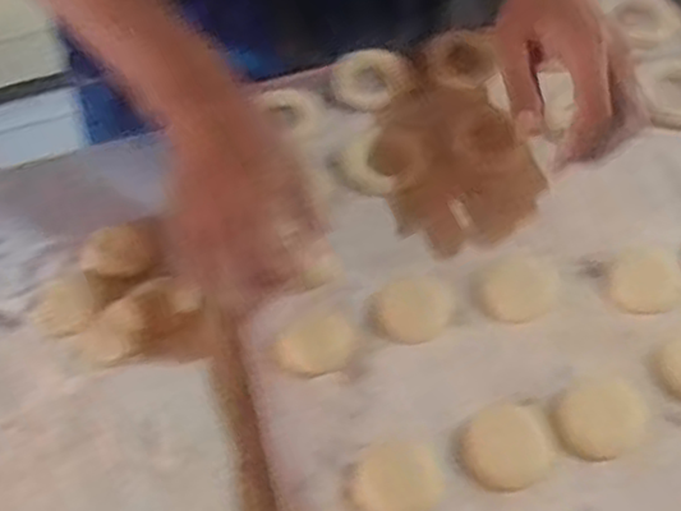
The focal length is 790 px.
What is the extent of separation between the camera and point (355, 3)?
2.180 ft

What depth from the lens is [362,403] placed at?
49.4 cm

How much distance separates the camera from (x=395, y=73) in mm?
657

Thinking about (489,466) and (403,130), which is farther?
(403,130)

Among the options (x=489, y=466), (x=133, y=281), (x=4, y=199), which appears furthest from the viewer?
(x=4, y=199)

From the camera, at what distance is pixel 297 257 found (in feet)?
1.763

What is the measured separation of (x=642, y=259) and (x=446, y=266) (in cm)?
13.3

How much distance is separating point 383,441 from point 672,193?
284 mm

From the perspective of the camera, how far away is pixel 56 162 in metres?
0.693

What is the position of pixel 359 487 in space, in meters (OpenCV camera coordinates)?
(0.011, 0.136, 0.466)

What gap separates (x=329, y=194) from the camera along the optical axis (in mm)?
594

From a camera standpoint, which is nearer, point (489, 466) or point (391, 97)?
point (489, 466)

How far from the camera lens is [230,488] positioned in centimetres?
51.0

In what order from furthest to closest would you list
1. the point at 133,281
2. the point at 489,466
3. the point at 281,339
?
1. the point at 133,281
2. the point at 281,339
3. the point at 489,466

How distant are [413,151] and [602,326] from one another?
19.2 centimetres

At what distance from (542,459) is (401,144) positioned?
0.259 m

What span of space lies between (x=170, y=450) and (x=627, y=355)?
0.298 metres

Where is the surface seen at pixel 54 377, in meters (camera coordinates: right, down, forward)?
(-0.197, 0.084, 0.555)

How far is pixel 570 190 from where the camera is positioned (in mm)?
578

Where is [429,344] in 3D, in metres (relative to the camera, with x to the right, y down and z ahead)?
(0.057, 0.057, 0.505)

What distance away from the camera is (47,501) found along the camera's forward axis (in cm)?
49.7

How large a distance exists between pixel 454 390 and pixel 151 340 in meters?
0.219

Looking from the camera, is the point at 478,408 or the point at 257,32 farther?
the point at 257,32
